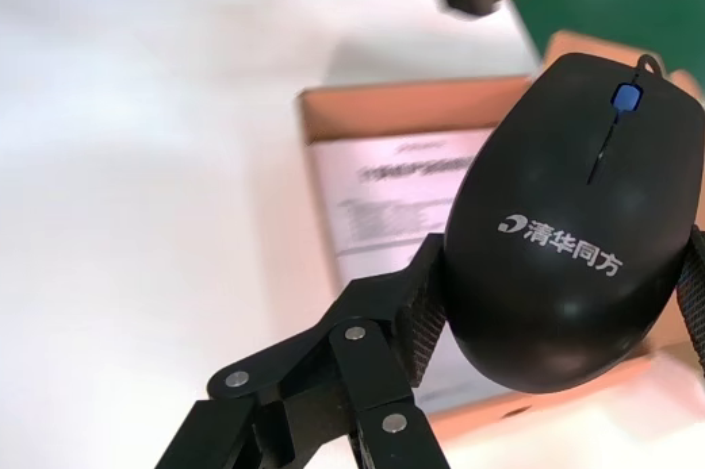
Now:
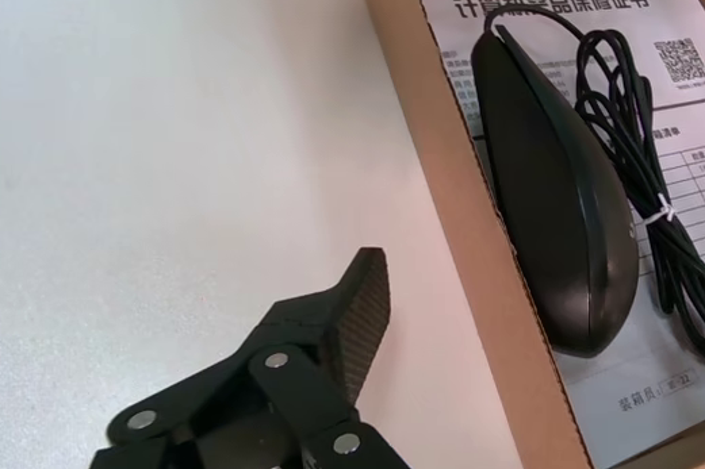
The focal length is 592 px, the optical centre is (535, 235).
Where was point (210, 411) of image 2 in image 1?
on the gripper
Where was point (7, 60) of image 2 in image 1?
[190, 244]
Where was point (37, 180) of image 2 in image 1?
[207, 302]
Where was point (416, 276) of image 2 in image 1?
hidden
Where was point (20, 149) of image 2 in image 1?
[199, 288]
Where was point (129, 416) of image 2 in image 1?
on the gripper
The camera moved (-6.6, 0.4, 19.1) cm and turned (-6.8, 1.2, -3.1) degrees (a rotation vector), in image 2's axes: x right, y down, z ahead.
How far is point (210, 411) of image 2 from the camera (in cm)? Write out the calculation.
Same point in image 1: it moves with the camera, so can't triangulate
Depth by eye ≈ 9.4 cm
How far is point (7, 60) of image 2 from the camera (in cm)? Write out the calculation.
Same point in image 1: (190, 244)
Lens distortion: too large to triangulate
Depth by eye ≈ 18.2 cm
